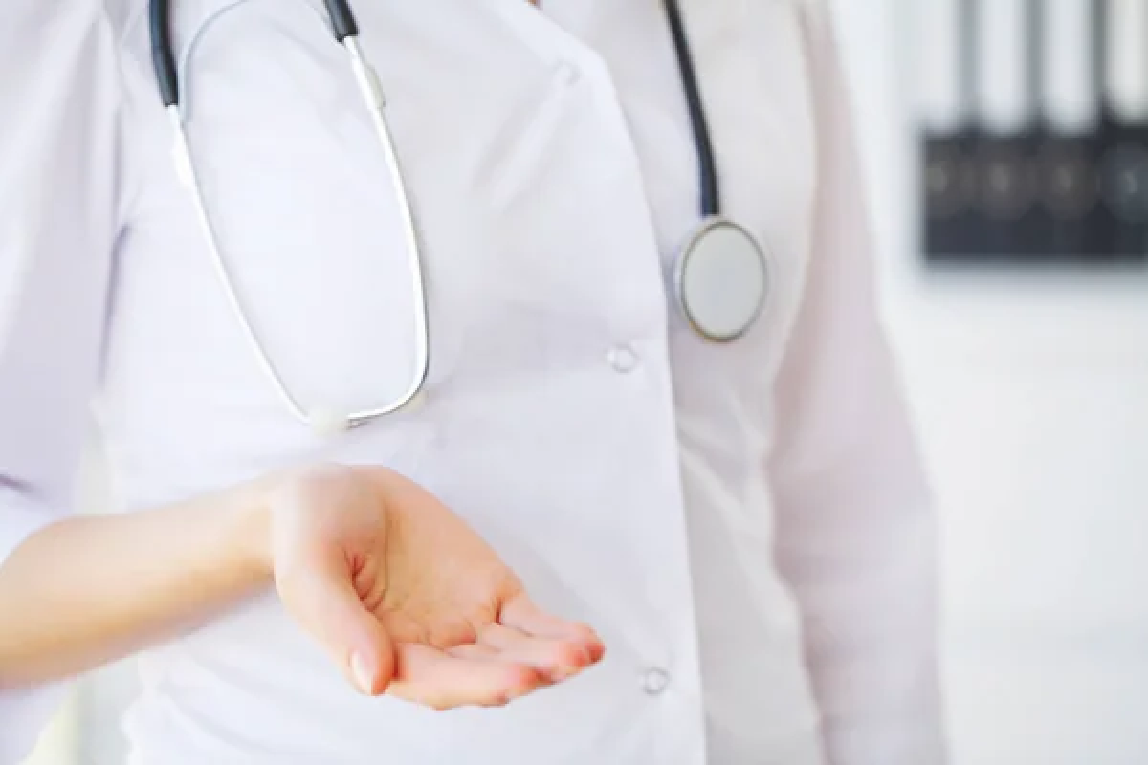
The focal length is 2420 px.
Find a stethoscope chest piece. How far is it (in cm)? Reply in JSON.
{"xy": [722, 280], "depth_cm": 87.4}
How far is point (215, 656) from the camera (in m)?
0.844
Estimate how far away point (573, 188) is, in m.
0.866
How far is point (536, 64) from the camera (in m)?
0.872
